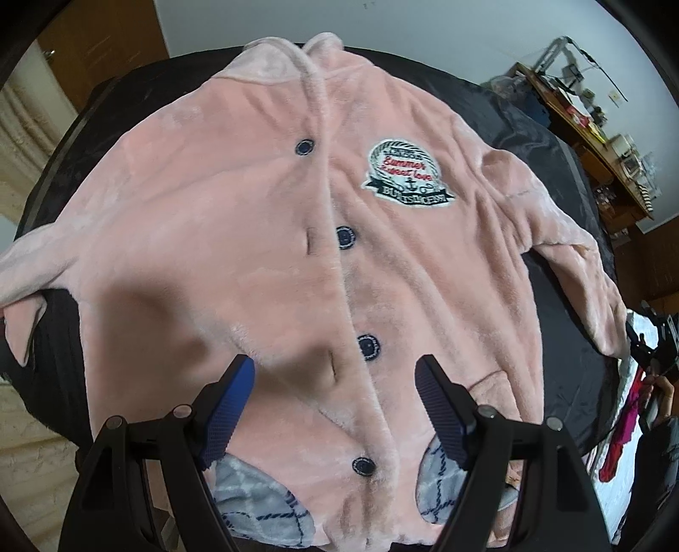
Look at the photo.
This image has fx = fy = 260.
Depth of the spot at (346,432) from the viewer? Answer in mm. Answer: The depth is 158 millimeters.
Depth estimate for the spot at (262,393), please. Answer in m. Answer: 0.165 meters from the camera.
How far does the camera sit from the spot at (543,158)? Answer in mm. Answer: Approximately 301 millimeters.
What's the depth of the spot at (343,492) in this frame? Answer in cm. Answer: About 15.4 centimeters.
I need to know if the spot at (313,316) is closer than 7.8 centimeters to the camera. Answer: No
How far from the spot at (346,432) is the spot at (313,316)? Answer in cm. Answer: I'd say 8.3 centimeters.
